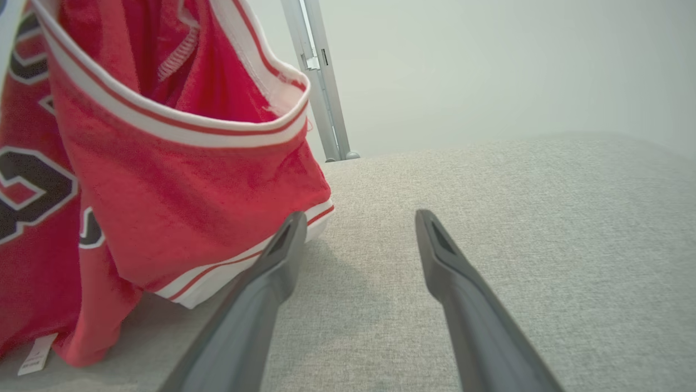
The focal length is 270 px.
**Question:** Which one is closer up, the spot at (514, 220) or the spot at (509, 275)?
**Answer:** spot at (509, 275)

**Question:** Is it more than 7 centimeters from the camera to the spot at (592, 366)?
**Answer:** Yes

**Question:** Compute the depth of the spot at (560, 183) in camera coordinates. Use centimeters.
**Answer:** 26.7

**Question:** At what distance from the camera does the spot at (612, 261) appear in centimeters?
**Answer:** 18.7

